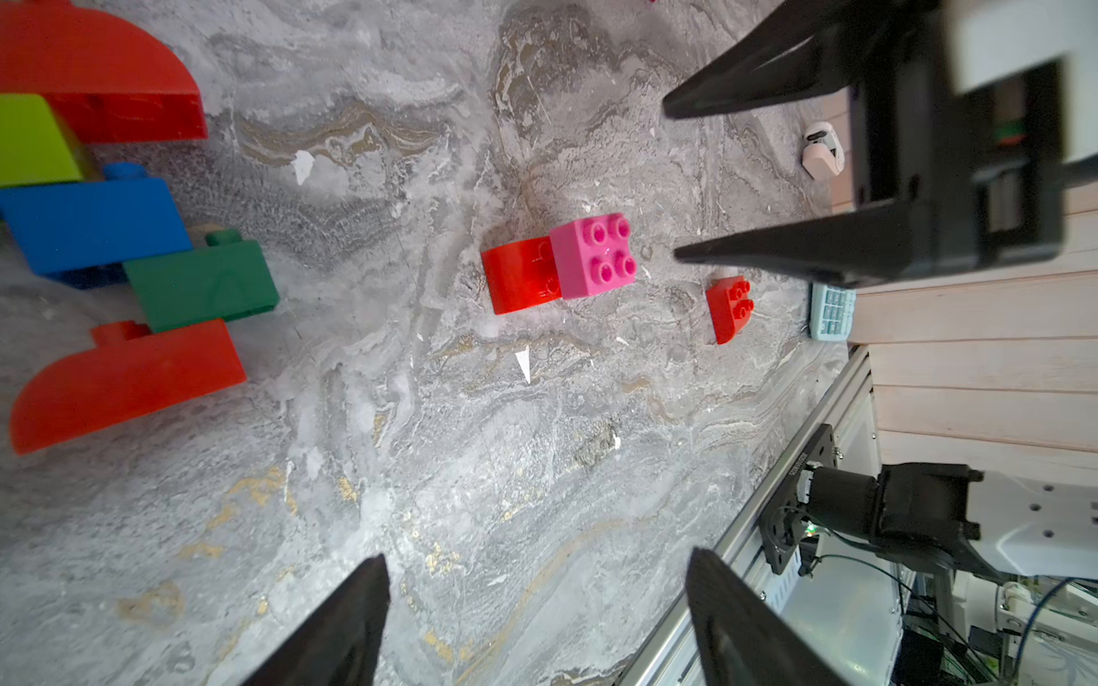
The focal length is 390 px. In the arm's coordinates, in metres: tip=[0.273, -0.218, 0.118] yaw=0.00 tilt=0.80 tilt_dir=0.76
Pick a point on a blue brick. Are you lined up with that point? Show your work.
Blue brick: at (82, 227)
Where the gripper would land if lowered straight down: (405, 477)
Error right in the picture ≈ -0.093 m
Error up in the picture ≈ 0.081 m
Picture right, in the arm's axes = (cos(yaw), sin(yaw)) = (cos(0.00), sin(0.00)) = (1.000, 0.000)
Picture up, in the arm's axes = (-sin(yaw), cos(yaw)) = (0.000, 1.000)
Move = error right × picture right + error up × picture up = -0.093 × (1.000, 0.000) + 0.081 × (0.000, 1.000) = (-0.093, 0.081) m
Target = tip + move = (0.273, -0.218) + (-0.093, 0.081) = (0.180, -0.137) m
Length of the move = √((-0.093)² + 0.081²) = 0.123 m
Lined up (within 0.02 m)? 0.123 ≥ 0.02, so no
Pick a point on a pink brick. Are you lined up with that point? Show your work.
Pink brick: at (596, 265)
Where the gripper would land if lowered straight down: (405, 477)
Error right in the picture ≈ 0.060 m
Error up in the picture ≈ 0.088 m
Picture right, in the arm's axes = (cos(yaw), sin(yaw)) = (cos(0.00), sin(0.00)) = (1.000, 0.000)
Picture up, in the arm's axes = (-sin(yaw), cos(yaw)) = (0.000, 1.000)
Move = error right × picture right + error up × picture up = 0.060 × (1.000, 0.000) + 0.088 × (0.000, 1.000) = (0.060, 0.088) m
Target = tip + move = (0.273, -0.218) + (0.060, 0.088) = (0.333, -0.130) m
Length of the move = √(0.060² + 0.088²) = 0.107 m
Lined up (within 0.02 m)? 0.107 ≥ 0.02, so no
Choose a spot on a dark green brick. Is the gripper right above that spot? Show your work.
Dark green brick: at (192, 287)
Where the gripper would land if lowered straight down: (405, 477)
Error right in the picture ≈ -0.072 m
Error up in the picture ≈ 0.069 m
Picture right, in the arm's axes = (cos(yaw), sin(yaw)) = (cos(0.00), sin(0.00)) = (1.000, 0.000)
Picture up, in the arm's axes = (-sin(yaw), cos(yaw)) = (0.000, 1.000)
Move = error right × picture right + error up × picture up = -0.072 × (1.000, 0.000) + 0.069 × (0.000, 1.000) = (-0.072, 0.069) m
Target = tip + move = (0.273, -0.218) + (-0.072, 0.069) = (0.201, -0.149) m
Length of the move = √((-0.072)² + 0.069²) = 0.100 m
Lined up (within 0.02 m)? 0.100 ≥ 0.02, so no
